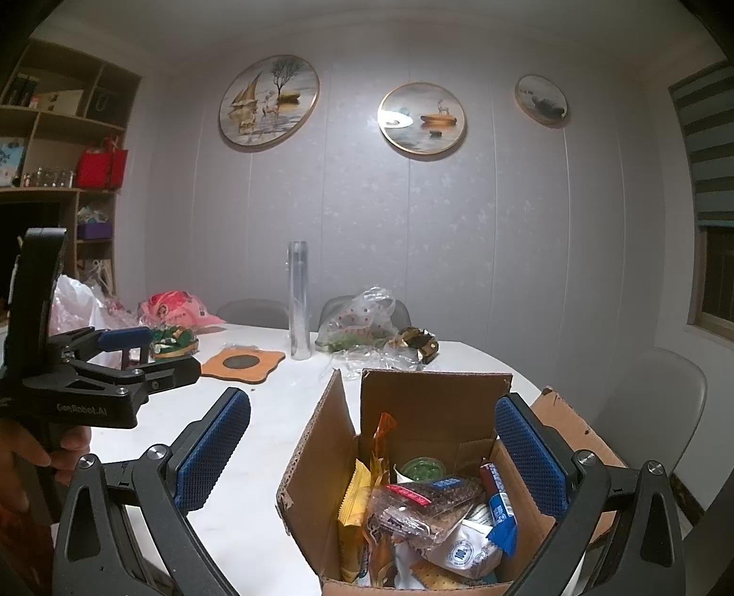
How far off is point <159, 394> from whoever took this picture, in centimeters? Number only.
46.2
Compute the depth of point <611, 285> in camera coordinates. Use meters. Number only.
1.130
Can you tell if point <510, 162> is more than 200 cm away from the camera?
No
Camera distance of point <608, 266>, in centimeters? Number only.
112.0
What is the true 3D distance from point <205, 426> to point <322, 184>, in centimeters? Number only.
133.6
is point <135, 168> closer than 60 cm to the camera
No
